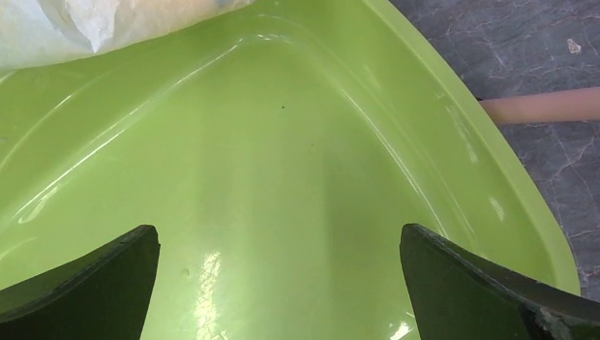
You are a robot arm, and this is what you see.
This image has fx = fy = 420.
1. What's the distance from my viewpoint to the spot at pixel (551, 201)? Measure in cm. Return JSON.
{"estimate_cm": 24.4}
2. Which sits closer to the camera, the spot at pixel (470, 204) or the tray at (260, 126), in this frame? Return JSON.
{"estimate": "spot at pixel (470, 204)"}
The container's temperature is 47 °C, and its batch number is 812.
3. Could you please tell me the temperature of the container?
The container's temperature is 47 °C.
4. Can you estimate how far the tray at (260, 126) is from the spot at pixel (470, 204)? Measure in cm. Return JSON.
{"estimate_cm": 13.6}
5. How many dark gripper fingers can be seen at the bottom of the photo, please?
Two
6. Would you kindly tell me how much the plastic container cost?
I'm sorry, but the photo doesn't show what it cost.
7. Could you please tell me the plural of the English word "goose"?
Geese
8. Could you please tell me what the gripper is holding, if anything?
Nothing visible
